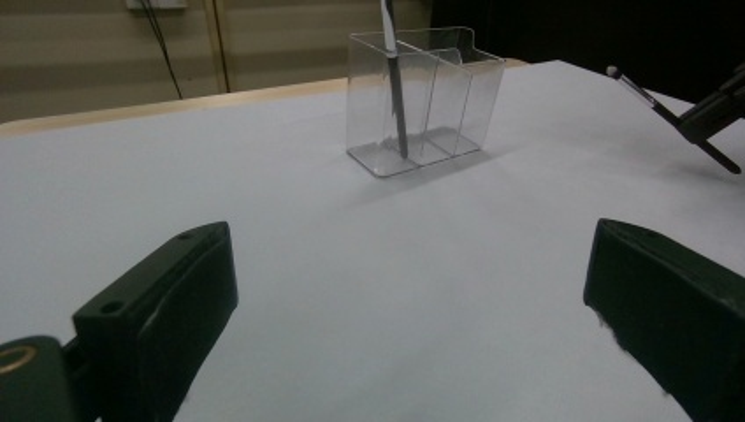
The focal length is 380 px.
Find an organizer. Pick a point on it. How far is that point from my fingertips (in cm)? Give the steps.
Where the fingertips would meet: pixel (405, 236), depth ≈ 11.4 cm
Organizer: pixel (450, 74), depth ≈ 29.4 cm
Forward = object depth − fingertip depth = 29.4 − 11.4 = 18.0 cm
Right of the fingertips ≈ 5.0 cm
Down from the fingertips ≈ -11.3 cm
Total distance = √(forward² + right² + down²) = √(18.0² + 5.0² + (-11.3)²) = 21.8 cm
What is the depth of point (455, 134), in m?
0.338
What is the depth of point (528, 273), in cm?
24.2
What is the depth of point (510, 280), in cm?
23.5
